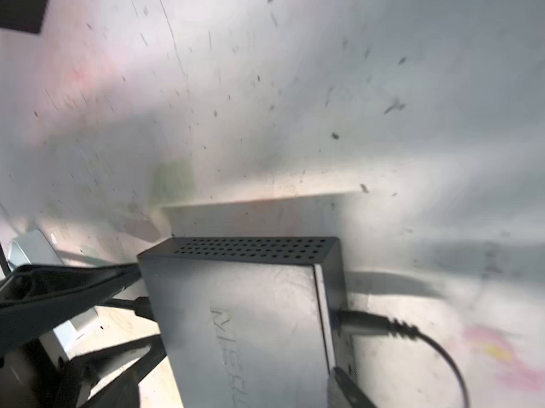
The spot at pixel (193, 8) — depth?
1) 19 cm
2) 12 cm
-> 2) 12 cm
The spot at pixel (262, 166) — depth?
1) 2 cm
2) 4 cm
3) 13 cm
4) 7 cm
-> 3) 13 cm
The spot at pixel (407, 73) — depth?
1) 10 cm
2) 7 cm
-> 1) 10 cm
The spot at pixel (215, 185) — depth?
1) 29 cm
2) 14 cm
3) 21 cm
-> 2) 14 cm
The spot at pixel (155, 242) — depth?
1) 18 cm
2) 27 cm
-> 1) 18 cm
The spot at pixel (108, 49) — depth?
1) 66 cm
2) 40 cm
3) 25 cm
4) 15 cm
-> 4) 15 cm
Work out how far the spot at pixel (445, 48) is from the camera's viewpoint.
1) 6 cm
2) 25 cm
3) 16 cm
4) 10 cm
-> 4) 10 cm
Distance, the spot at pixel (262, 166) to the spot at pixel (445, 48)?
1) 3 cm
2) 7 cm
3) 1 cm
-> 2) 7 cm
